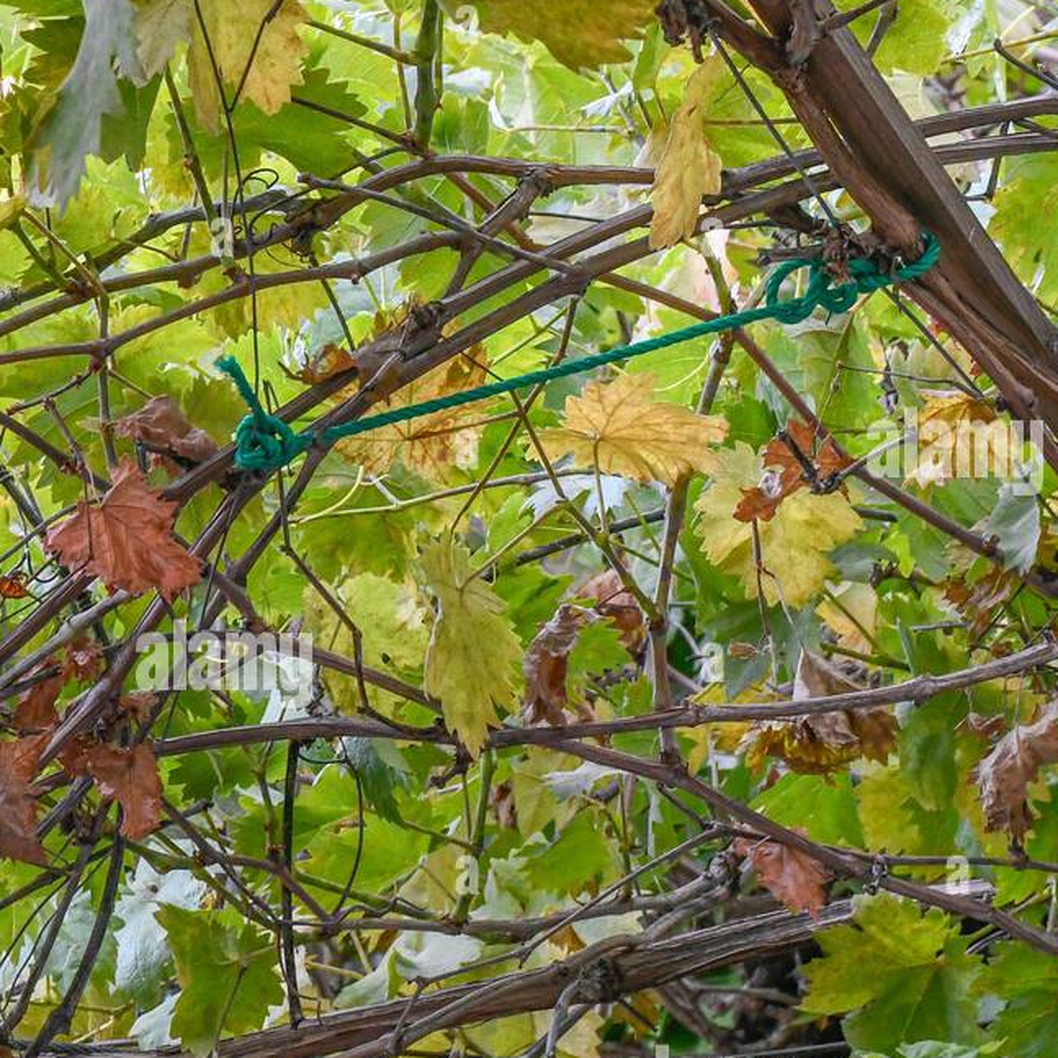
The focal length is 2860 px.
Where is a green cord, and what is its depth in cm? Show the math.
Pixel: (774, 306)
Opposite edges: (237, 447), (939, 255)
Size in the image = √((939 - 237)² + (447 - 255)²) = 728 px
Actual size ≈ 42.7 cm
Distance from the camera = focal length × actual size / size in the image = 2860 × 42.7 / 728 = 167.8 cm
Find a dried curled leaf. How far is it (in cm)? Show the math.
Pixel: (126, 540)
Opposite edges: (69, 514), (201, 574)
Size in the image = √((201 - 69)² + (574 - 514)²) = 145 px
Actual size ≈ 8.0 cm
Distance from the camera = focal length × actual size / size in the image = 2860 × 8.0 / 145 = 157.8 cm
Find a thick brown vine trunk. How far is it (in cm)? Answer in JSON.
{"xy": [970, 278], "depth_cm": 176.0}
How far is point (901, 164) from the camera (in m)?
1.661
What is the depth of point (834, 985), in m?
2.219
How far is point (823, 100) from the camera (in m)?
1.612
